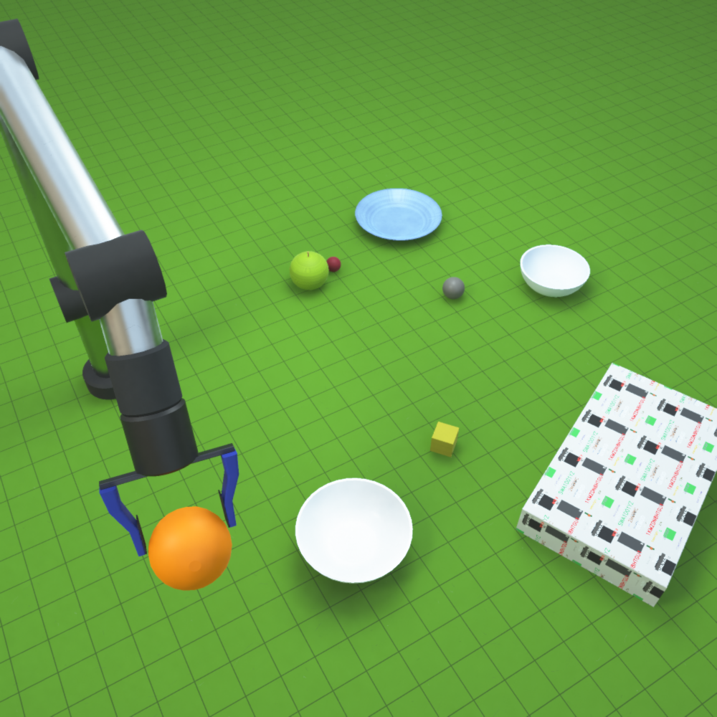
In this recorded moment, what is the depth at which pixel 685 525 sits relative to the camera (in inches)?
37.30

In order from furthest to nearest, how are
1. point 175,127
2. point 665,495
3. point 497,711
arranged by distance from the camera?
point 175,127 > point 665,495 > point 497,711

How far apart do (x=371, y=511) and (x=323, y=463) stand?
11.1 cm

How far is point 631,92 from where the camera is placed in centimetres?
184.9

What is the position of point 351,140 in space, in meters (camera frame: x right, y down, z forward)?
(-0.016, -0.505, 1.688)

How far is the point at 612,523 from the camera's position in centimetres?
94.8

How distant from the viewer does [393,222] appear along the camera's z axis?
1.468 m

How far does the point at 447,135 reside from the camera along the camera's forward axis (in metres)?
1.703

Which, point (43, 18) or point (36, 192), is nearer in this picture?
point (36, 192)

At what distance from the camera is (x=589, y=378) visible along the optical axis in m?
1.193

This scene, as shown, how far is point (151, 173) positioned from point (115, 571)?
93.8 cm

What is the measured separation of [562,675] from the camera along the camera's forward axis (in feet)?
2.857

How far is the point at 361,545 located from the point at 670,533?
40.0 cm

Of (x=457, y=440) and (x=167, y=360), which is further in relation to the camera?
(x=457, y=440)

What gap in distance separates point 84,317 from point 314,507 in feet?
1.393

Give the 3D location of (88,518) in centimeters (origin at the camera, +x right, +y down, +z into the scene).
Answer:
(-37.4, 22.1, 101.2)

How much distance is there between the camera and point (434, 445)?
107.9cm

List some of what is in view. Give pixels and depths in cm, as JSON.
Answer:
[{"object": "cube", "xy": [444, 439], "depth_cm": 106.7}, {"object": "plate", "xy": [398, 214], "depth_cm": 148.8}]
